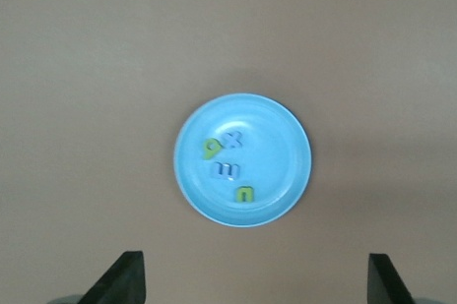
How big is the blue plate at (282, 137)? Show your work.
Real span ≈ 20.2 cm
Edge pixels: (173, 160), (311, 160)
Span in pixels = 311 - 173 = 138 px
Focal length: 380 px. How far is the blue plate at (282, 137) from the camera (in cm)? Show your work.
Depth = focal length · real span / span in pixels = 380 · 20.2 / 138 = 55.6 cm
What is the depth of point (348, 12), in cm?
57.7
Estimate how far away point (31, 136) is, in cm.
56.3
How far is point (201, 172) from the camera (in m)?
0.58
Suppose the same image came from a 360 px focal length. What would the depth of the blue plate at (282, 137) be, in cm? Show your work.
Depth = focal length · real span / span in pixels = 360 · 20.2 / 138 = 52.7 cm
